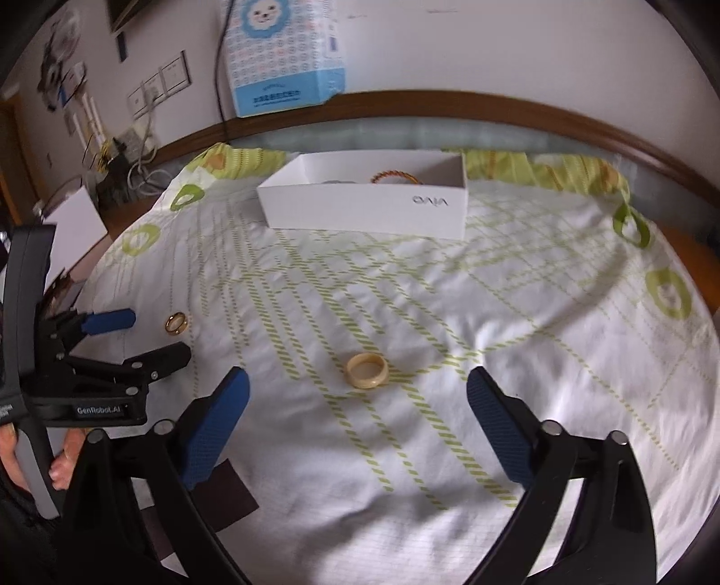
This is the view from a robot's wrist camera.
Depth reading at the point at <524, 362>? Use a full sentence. Judging by eye, the point at <524, 362> is 5.1 in from the camera.
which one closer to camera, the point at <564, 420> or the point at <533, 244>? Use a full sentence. Checking the point at <564, 420> against the point at <533, 244>, the one with less depth is the point at <564, 420>.
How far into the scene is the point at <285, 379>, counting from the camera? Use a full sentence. The photo places the point at <285, 379> at a depth of 5.8 in.
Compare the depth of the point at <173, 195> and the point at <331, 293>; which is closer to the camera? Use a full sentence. When the point at <173, 195> and the point at <331, 293> are compared by distance to the camera, the closer is the point at <331, 293>.
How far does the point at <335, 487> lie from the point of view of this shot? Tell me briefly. The depth of the point at <335, 487> is 4.0 in.
